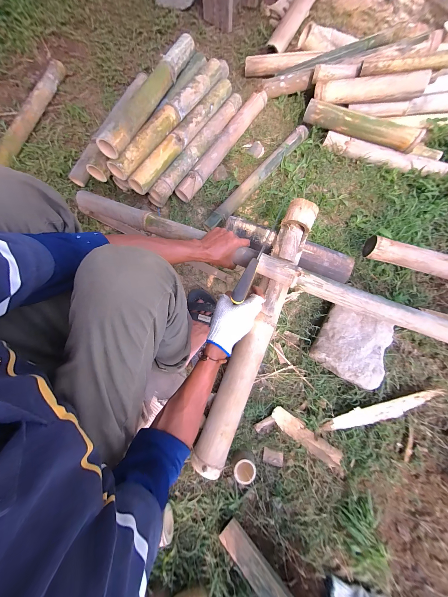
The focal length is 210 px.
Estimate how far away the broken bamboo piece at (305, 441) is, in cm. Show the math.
Edge pixels: (272, 411), (340, 464)
Actual span ≈ 24.5 cm
Apparent span = sqrt((340 - 272)^2 + (464 - 411)^2) = 86 px
Distance = focal length * actual span / apparent span = 210 * 24.5 / 86 = 59.8 cm
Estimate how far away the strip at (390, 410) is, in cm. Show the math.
Edge pixels: (322, 424), (443, 394)
Actual span ≈ 34.3 cm
Apparent span = sqrt((443 - 322)^2 + (424 - 394)^2) = 125 px
Distance = focal length * actual span / apparent span = 210 * 34.3 / 125 = 57.6 cm
